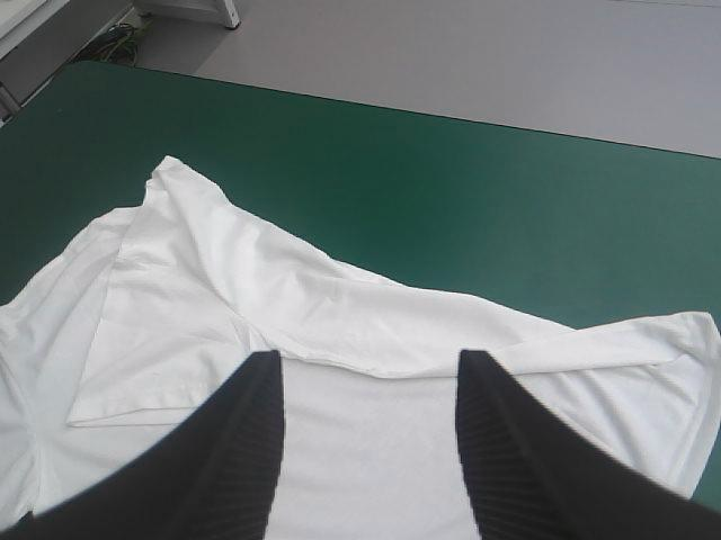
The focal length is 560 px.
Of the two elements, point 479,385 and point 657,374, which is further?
point 657,374

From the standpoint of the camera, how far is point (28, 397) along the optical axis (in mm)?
568

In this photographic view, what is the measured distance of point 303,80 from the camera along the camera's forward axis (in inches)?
86.56

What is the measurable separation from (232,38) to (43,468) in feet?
7.57

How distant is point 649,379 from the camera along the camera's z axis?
1.587ft

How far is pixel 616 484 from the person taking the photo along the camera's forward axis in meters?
0.07

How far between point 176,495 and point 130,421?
525mm

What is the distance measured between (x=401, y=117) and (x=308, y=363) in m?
0.37

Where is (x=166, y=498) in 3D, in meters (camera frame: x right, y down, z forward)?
(-0.023, 0.031, 0.068)

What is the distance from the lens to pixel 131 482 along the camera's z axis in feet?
0.24

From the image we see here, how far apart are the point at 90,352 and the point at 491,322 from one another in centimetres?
41.2

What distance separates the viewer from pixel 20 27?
5.723 feet

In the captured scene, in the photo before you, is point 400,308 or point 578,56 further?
point 578,56

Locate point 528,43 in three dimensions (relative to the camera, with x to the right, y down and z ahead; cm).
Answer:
(62.7, -74.3, 207.1)

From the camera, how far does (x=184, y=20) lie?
2703 mm

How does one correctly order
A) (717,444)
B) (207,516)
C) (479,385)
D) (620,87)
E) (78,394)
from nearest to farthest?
(207,516), (479,385), (717,444), (78,394), (620,87)

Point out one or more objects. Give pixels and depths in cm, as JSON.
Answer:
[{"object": "T-shirt", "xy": [282, 281], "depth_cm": 60.4}]

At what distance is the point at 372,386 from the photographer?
0.52m
